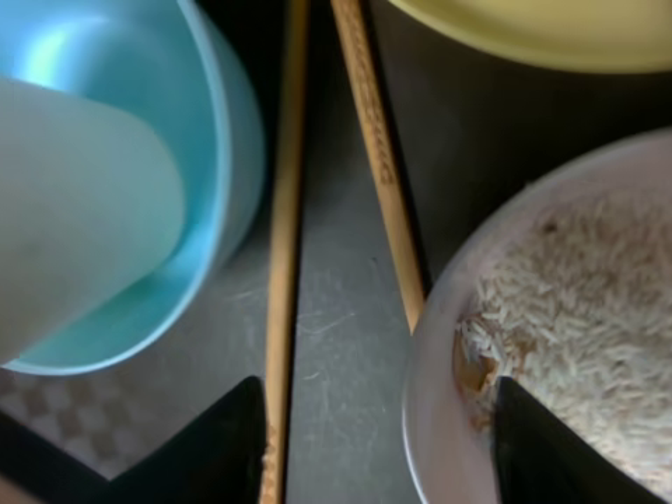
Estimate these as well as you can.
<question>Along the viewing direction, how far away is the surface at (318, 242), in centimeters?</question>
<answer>15.1 centimeters</answer>
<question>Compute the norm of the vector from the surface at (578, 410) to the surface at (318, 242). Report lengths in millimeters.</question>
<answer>96 millimeters</answer>
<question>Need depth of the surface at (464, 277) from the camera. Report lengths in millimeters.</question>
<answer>129 millimeters</answer>
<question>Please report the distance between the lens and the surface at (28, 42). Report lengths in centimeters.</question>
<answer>15.1 centimeters</answer>
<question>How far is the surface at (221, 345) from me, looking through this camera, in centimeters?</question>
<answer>16.8 centimeters</answer>
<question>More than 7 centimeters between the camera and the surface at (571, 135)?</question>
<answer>yes</answer>
